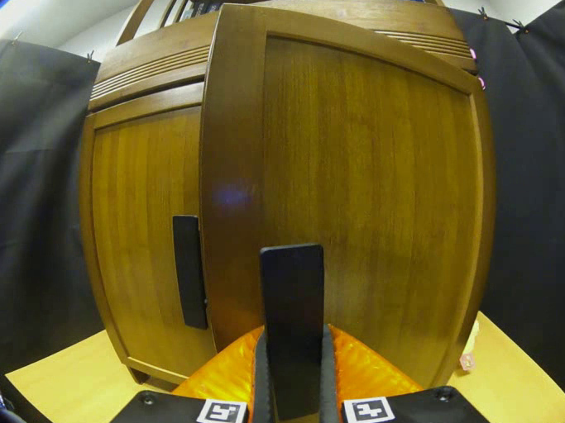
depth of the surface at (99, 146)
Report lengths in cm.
The depth is 33.0cm.
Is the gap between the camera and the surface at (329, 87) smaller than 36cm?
Yes
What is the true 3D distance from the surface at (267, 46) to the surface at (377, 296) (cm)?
approx 22.2cm
